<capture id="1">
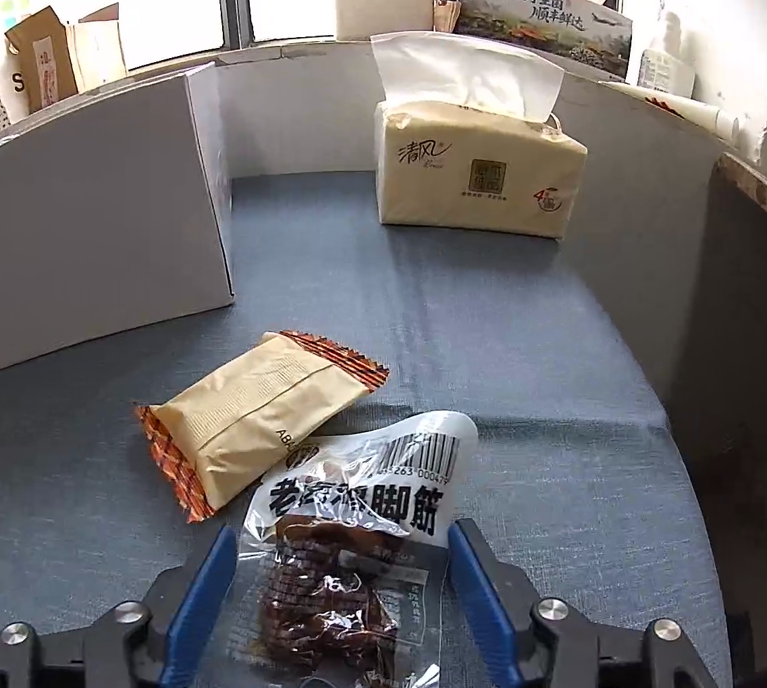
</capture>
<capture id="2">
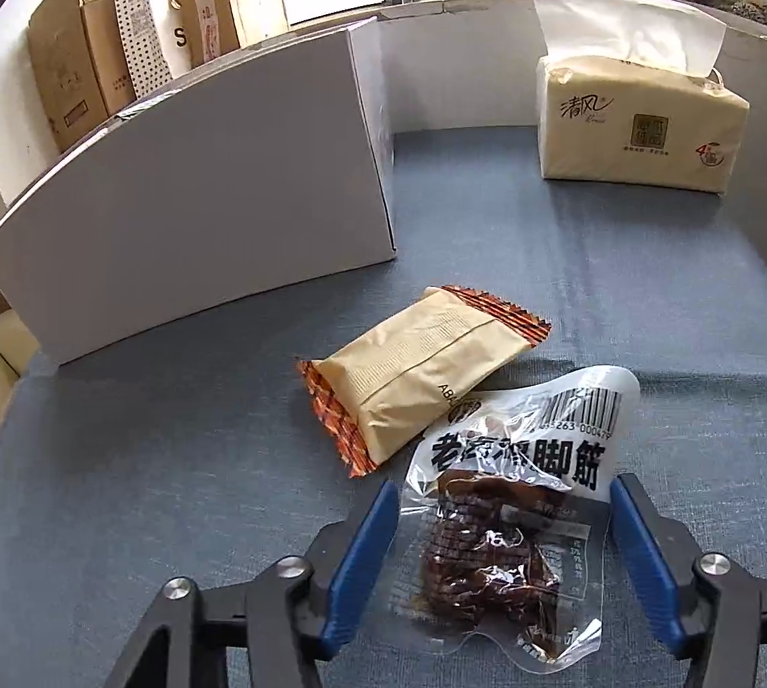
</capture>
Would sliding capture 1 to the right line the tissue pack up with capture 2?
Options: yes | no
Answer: yes
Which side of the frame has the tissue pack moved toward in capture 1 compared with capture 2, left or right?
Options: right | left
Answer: left
